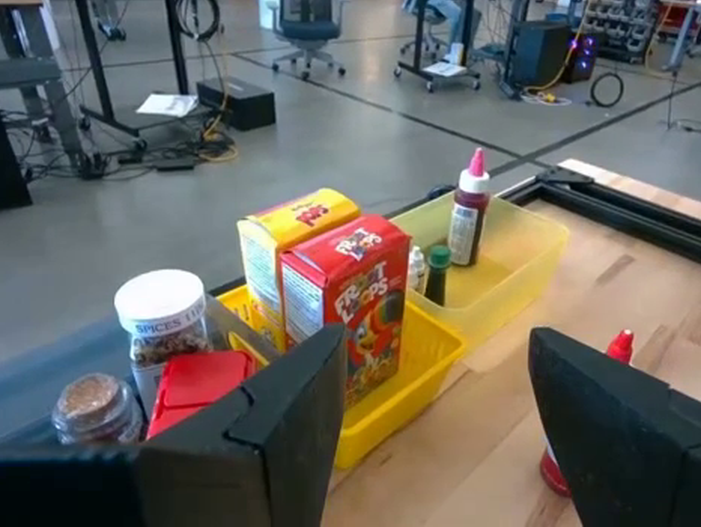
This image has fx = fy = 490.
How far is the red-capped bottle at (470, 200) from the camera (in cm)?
48.6
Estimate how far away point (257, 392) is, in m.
0.07
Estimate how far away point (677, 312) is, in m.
0.46
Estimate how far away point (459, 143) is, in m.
3.21
